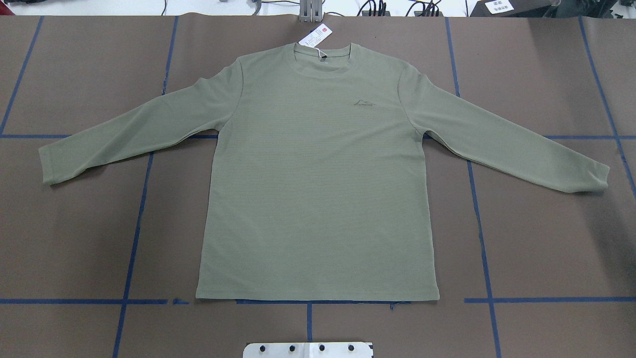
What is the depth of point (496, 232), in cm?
81.9
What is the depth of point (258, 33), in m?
1.023
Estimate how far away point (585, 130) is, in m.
0.916
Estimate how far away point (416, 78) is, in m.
0.957
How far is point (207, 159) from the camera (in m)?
0.874
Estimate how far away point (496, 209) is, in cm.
83.3
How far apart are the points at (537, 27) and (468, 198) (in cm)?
60.1
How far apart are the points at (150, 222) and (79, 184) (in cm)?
20.8
